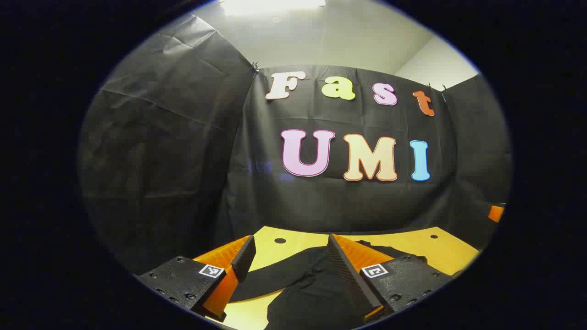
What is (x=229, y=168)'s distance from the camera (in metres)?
0.862

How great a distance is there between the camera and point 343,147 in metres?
0.764

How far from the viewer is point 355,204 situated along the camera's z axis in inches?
28.30

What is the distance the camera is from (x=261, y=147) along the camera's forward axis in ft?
2.844

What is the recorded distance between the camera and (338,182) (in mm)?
752

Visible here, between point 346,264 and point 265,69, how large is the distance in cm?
144.5

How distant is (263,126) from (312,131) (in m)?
0.313

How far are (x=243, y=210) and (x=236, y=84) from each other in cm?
101.6

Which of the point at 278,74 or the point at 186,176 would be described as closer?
the point at 186,176

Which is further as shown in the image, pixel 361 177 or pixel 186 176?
pixel 361 177

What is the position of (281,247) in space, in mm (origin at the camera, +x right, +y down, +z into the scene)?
(-44, 369, 498)

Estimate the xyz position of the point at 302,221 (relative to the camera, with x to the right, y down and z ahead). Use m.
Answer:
(0.057, 0.356, 0.773)

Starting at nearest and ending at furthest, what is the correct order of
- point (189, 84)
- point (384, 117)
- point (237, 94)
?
point (189, 84) → point (384, 117) → point (237, 94)

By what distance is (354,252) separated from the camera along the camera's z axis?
91 mm

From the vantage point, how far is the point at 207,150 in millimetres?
671

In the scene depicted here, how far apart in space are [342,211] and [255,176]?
0.563 m

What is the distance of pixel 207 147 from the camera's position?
67.2 centimetres
